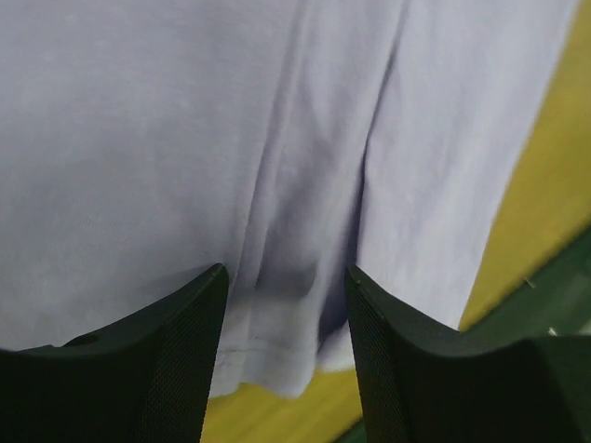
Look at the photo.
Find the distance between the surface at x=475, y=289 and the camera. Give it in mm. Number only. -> 242
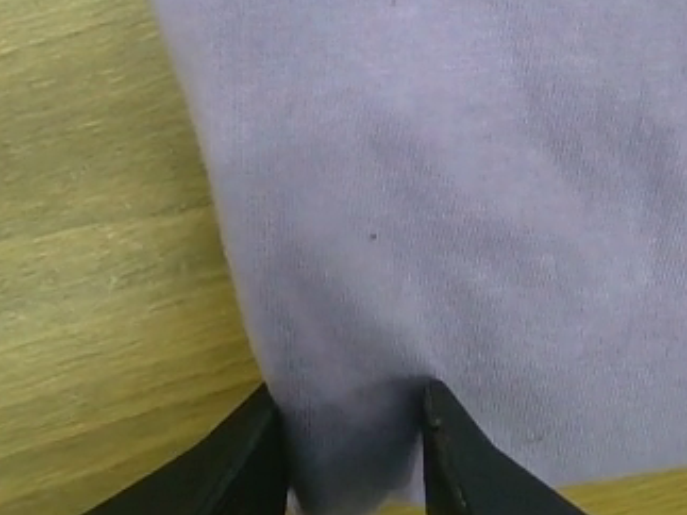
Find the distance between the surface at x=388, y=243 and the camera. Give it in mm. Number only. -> 137
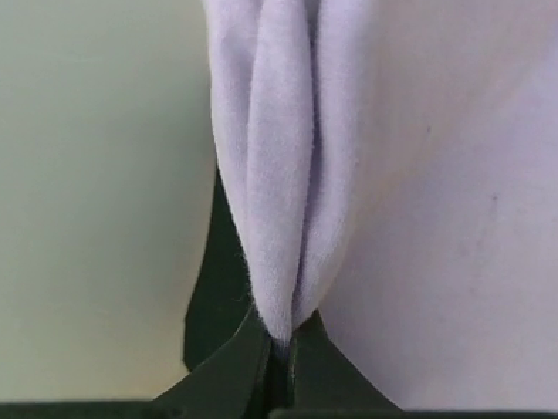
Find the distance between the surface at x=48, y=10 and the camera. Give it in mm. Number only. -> 291
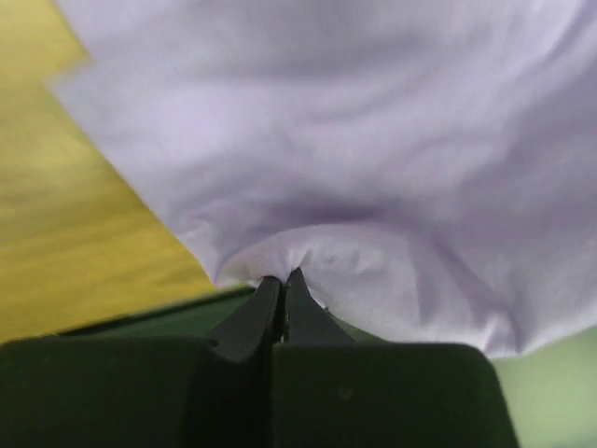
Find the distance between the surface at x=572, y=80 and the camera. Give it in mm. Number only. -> 200
